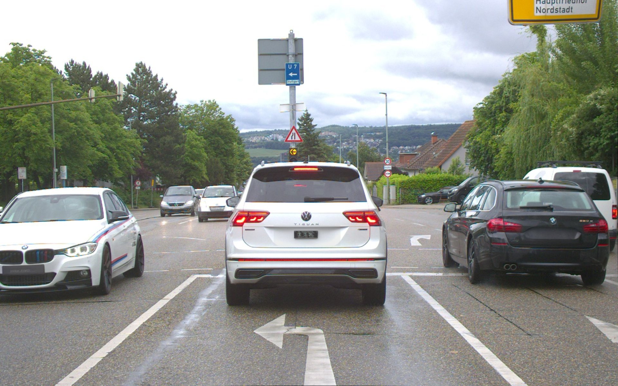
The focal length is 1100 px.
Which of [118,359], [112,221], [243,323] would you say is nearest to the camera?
[118,359]

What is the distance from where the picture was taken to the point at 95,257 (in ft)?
47.1

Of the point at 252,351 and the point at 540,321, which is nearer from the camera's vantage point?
the point at 252,351

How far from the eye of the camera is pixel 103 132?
78.4m

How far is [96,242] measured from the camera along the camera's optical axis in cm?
1449

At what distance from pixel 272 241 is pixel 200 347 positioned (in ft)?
7.53

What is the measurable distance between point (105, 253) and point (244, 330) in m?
4.23

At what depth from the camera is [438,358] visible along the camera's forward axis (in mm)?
9121

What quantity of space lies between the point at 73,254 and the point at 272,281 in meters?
3.71

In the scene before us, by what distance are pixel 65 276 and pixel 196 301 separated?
201 cm

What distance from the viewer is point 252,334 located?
1034 centimetres

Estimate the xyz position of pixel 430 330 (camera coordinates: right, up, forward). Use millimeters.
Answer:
(1213, -1387, 10850)

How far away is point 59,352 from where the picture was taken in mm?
9544

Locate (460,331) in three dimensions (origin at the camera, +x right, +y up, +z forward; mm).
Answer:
(1481, -1366, 10625)

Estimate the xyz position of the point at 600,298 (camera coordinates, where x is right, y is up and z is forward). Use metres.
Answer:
(3.66, -1.36, 13.74)

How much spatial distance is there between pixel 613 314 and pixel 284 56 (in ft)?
122

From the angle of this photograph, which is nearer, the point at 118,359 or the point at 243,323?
the point at 118,359

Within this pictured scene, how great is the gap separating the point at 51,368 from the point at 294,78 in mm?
39591

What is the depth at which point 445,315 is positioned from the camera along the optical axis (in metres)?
11.9

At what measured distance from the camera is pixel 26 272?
14.1 meters

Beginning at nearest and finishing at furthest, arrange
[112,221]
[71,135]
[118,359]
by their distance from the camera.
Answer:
[118,359]
[112,221]
[71,135]

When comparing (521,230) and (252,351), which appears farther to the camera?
(521,230)

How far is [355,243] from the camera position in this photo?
38.5 ft
